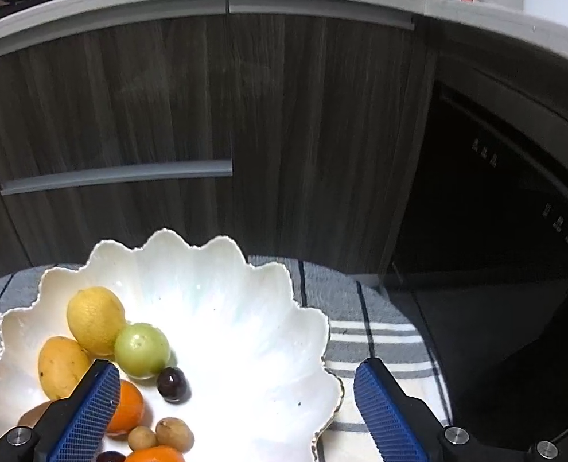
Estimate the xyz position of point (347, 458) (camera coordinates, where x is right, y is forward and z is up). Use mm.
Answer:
(56, 236, -176)

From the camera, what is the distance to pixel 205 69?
1.988 ft

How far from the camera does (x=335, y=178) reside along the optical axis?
2.571 feet

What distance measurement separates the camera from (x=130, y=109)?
2.062 ft

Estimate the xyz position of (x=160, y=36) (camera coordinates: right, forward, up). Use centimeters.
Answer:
(-21.1, 55.2, 36.4)

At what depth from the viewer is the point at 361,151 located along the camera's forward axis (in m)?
0.750

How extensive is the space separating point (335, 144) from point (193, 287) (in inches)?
20.15

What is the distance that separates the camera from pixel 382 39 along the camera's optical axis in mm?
603

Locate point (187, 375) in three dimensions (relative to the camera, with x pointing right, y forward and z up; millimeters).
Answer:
(-82, 281, -125)

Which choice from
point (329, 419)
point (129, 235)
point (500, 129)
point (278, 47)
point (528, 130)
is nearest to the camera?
point (329, 419)

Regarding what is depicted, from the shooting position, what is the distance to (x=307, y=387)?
246mm

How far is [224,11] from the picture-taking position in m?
0.543

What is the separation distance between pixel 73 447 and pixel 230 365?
0.237 meters

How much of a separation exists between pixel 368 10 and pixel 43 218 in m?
0.868

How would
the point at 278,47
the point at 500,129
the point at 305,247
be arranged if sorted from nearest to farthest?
the point at 500,129, the point at 278,47, the point at 305,247

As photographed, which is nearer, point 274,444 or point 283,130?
point 274,444

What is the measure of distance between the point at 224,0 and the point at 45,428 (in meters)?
0.660

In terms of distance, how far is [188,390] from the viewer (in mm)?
270

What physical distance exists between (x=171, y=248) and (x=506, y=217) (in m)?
0.464

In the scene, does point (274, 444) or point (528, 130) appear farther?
point (528, 130)

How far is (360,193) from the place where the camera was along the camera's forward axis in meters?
0.815

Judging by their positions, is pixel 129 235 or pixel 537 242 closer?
pixel 537 242

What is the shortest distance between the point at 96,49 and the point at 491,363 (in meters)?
0.889
